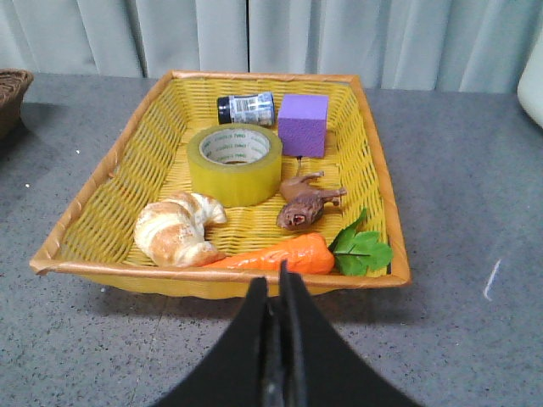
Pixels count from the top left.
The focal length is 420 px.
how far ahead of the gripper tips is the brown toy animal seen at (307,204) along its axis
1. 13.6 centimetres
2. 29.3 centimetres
2
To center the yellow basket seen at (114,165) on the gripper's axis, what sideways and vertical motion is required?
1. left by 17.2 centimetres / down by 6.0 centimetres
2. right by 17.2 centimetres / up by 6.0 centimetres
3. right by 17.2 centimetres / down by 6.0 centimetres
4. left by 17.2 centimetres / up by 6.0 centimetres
1
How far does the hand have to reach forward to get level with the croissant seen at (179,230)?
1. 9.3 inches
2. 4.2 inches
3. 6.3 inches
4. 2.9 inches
1
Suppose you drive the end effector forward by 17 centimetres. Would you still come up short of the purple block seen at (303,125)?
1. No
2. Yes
2
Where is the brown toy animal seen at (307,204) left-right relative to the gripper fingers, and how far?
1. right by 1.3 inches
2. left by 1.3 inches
1
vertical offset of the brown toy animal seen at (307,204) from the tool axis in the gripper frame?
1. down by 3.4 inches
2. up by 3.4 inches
1
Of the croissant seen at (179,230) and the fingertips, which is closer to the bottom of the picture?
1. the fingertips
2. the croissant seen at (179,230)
1
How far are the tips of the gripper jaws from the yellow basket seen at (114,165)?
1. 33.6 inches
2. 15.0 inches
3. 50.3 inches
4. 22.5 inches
2
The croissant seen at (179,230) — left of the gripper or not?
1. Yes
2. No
1
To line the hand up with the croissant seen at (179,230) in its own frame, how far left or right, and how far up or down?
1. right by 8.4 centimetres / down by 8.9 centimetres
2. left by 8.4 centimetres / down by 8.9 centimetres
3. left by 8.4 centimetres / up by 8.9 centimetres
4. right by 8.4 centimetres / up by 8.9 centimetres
2
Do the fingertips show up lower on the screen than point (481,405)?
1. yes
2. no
2
